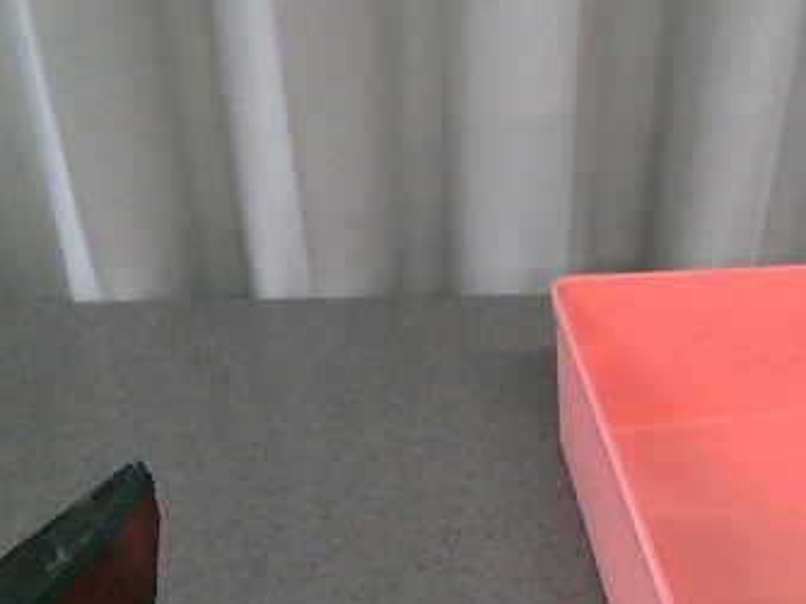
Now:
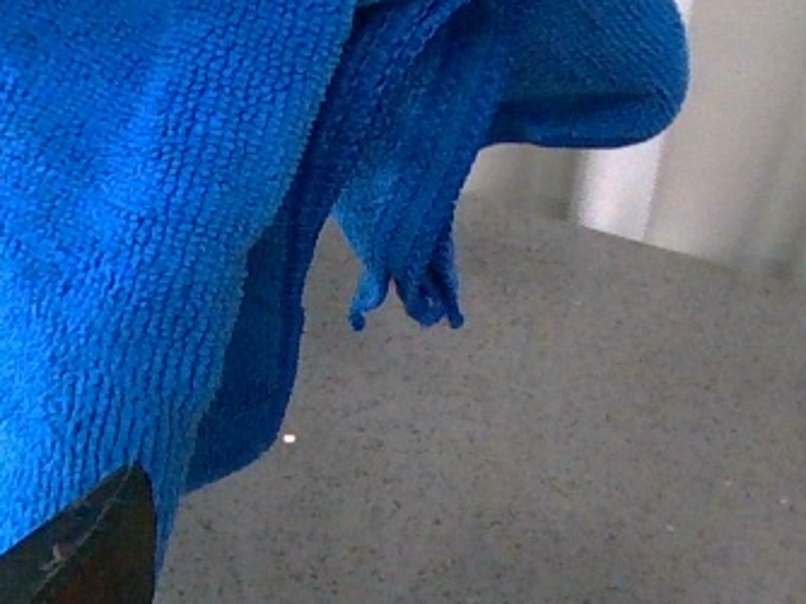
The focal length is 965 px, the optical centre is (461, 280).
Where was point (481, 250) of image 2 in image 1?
[171, 337]
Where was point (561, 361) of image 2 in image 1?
[258, 401]
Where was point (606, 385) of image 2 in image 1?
[301, 407]
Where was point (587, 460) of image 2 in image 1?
[295, 465]
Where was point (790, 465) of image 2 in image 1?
[463, 421]
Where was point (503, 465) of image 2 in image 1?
[221, 489]
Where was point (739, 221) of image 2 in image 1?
[386, 258]
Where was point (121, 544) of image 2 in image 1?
on the gripper
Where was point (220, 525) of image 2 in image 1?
out of view
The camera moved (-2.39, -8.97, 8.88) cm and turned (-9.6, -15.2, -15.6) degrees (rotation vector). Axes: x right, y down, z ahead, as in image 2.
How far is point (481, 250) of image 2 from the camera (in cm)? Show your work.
Match in image 1: (171, 337)
Lens distortion: small
Corrected for the turn = (171, 337) rotated by (9.6, 15.2, 15.6) degrees = (449, 133)
Shift in y = 133 - 250 = -117 px
Pixels from centre = 133 - 280 = -147 px
Depth = (focal length * move down - pixels from centre * move ahead) / shift = (965 * (-8.97) - (-147) * 8.88) / (-117) = (-8656.05 - (-1305.36)) / (-117) = -7350.69 / (-117) = 62.8 cm
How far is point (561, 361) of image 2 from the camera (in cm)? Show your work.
Match in image 1: (258, 401)
Lens distortion: small
Corrected for the turn = (258, 401) rotated by (9.6, 15.2, 15.6) degrees = (512, 216)
Shift in y = 216 - 361 = -145 px
Pixels from centre = 216 - 280 = -64 px
Depth = (focal length * move down - pixels from centre * move ahead) / shift = (965 * (-8.97) - (-64) * 8.88) / (-145) = (-8656.05 - (-568.32)) / (-145) = -8087.73 / (-145) = 55.8 cm
